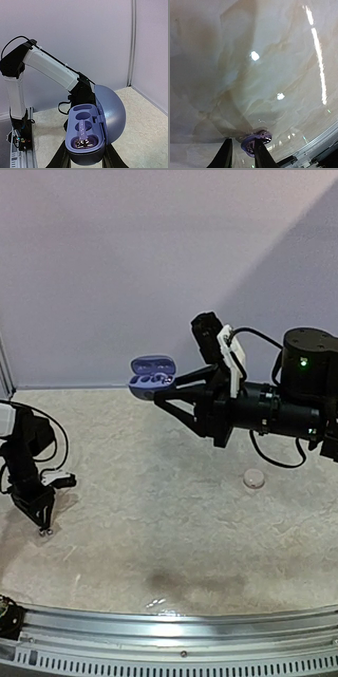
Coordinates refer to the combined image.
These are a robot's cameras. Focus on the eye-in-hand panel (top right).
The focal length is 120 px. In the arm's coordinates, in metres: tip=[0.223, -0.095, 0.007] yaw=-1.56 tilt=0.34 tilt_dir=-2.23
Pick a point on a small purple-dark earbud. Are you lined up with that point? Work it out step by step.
Small purple-dark earbud: pixel (264, 135)
Going straight down, the gripper lands at: (241, 137)
Gap right in the picture ≈ 0.021 m
Gap up in the picture ≈ -0.002 m
Picture right, in the arm's axes = (cos(yaw), sin(yaw)) = (cos(-1.56), sin(-1.56)) = (0.011, -1.000)
Picture up, in the arm's axes = (-sin(yaw), cos(yaw)) = (1.000, 0.011)
Move = gap right × picture right + gap up × picture up = 0.021 × (0.011, -1.000) + (-0.002) × (1.000, 0.011) = (-0.002, -0.021) m
New position = tip + move = (0.223, -0.095) + (-0.002, -0.021) = (0.221, -0.116) m
Length of the move = √((-0.002)² + (-0.021)²) = 0.021 m
Lined up (within 0.02 m)? 0.021 ≥ 0.02, so no
